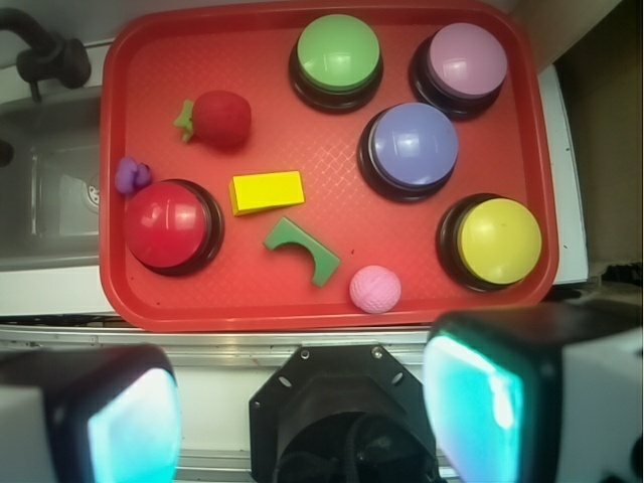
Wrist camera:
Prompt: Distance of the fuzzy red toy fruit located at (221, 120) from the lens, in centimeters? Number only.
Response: 28.1

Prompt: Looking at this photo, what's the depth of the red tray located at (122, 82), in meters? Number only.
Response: 0.307

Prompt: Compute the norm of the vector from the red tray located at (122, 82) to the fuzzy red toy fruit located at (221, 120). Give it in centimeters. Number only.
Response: 12.0

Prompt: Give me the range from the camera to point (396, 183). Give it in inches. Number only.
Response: 11.4

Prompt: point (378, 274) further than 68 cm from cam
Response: nope

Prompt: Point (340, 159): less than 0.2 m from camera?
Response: nope

